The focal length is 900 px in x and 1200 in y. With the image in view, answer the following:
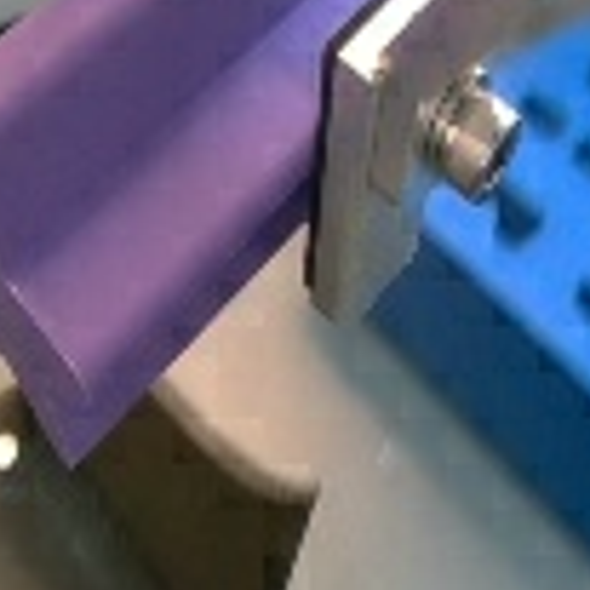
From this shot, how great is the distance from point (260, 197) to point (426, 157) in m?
0.026

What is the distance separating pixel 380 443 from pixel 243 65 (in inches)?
9.37

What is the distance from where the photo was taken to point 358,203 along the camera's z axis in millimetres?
128

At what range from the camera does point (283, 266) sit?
0.417 metres

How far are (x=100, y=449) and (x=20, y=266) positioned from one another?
0.184m

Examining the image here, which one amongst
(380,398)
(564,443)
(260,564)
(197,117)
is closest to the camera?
(197,117)

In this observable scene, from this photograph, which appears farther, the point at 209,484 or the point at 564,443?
the point at 564,443

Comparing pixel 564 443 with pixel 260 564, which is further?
pixel 564 443

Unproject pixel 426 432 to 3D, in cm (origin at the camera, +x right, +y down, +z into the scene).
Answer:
(5.4, 4.3, 38.1)

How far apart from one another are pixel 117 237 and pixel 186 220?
1.0cm

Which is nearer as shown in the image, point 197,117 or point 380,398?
point 197,117

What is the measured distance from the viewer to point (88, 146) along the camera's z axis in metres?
0.130

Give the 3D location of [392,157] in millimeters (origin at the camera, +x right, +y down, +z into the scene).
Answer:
(13, -14, 125)

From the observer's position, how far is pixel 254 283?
405 mm

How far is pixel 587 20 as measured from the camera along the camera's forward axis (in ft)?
1.795

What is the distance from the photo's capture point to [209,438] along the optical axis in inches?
10.46

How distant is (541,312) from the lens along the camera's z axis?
14.27 inches

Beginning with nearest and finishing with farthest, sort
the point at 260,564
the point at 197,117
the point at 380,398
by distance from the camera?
the point at 197,117
the point at 260,564
the point at 380,398

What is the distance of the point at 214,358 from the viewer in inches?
14.62

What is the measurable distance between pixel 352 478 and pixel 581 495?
89 millimetres

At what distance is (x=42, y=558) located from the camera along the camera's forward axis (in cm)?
28.5

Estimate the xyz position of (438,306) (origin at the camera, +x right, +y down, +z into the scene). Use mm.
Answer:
(59, 4, 384)

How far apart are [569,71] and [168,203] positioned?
408mm
